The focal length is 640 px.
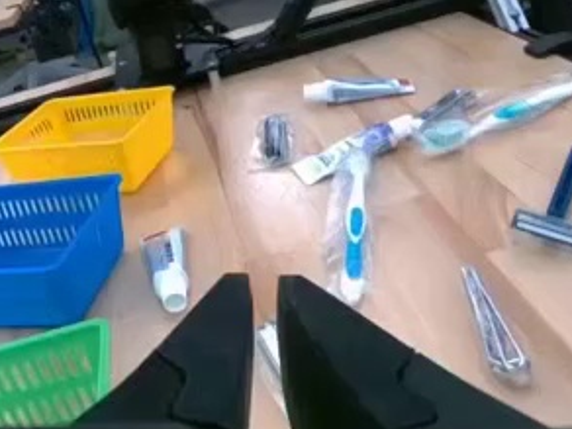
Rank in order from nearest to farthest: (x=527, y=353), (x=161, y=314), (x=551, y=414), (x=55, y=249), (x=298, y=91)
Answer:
(x=551, y=414) < (x=527, y=353) < (x=161, y=314) < (x=55, y=249) < (x=298, y=91)

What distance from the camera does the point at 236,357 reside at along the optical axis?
7.5cm

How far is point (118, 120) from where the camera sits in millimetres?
617

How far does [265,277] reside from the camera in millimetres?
413

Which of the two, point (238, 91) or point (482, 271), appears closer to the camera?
point (482, 271)

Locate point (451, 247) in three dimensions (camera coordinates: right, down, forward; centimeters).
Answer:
(10.0, 2.0, 40.5)

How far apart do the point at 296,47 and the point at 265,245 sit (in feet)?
1.261

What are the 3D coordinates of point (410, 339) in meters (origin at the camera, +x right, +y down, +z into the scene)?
(0.064, 0.066, 0.345)

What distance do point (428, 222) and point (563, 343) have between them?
4.98 inches

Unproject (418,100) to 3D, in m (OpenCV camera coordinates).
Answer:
(0.118, -0.103, 0.592)

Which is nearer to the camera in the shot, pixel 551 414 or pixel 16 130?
pixel 551 414

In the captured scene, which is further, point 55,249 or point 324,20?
point 324,20

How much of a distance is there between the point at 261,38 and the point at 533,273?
49.2 cm

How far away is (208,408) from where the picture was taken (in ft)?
0.206

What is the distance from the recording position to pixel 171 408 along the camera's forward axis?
0.062 meters

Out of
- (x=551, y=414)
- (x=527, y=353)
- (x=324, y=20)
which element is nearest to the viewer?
(x=551, y=414)

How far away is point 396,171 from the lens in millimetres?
492

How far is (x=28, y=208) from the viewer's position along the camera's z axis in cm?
46.5

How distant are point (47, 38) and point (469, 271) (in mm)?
2358

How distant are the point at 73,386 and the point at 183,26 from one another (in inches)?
20.69

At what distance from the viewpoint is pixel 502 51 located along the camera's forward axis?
0.650 m

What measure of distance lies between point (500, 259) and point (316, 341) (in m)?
0.329

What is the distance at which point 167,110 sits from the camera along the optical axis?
581 mm
